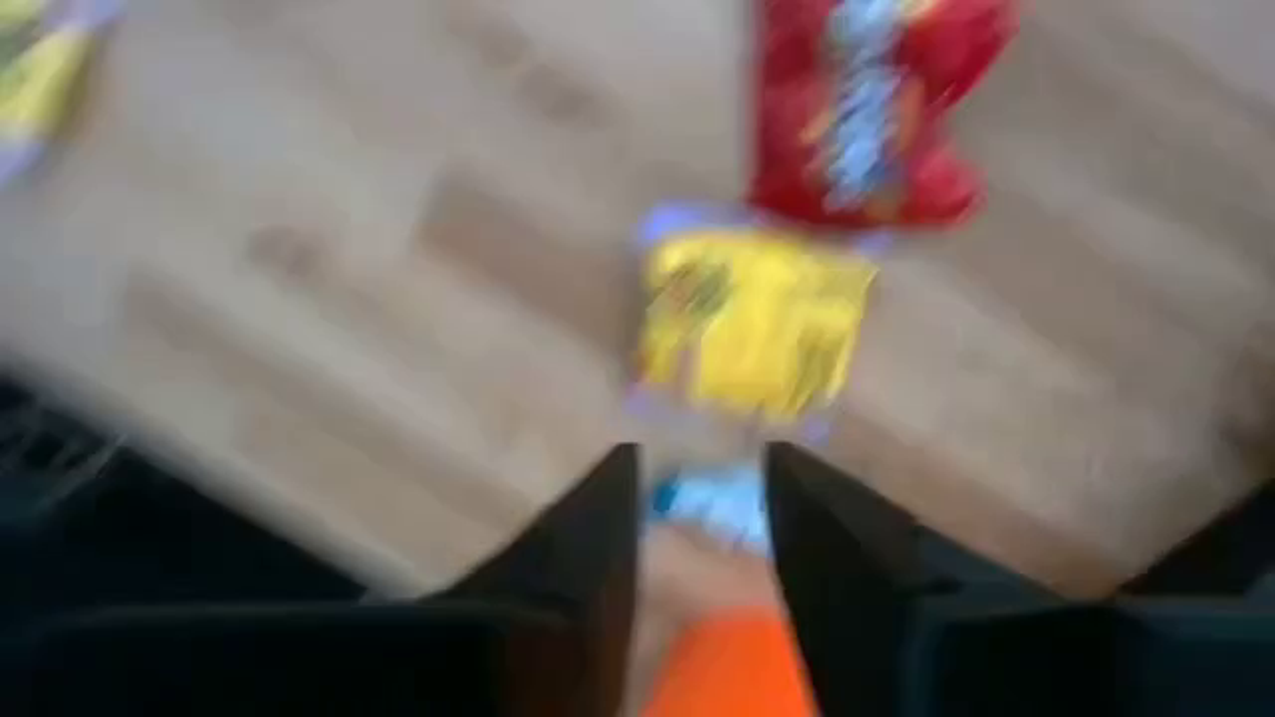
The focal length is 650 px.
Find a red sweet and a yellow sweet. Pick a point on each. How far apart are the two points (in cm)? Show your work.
Red sweet: pixel (867, 100), depth ~ 18.1 cm
Yellow sweet: pixel (754, 329), depth ~ 22.9 cm
Difference across the image ~ 6.7 cm
Depth difference = 22.9 - 18.1 = 4.8 cm
Total distance = sqrt(difference across the image**2 + depth difference**2) = sqrt(6.7**2 + 4.8**2) = 8.2 cm
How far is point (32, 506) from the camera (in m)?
0.30
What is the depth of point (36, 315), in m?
0.32
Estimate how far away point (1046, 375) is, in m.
0.22
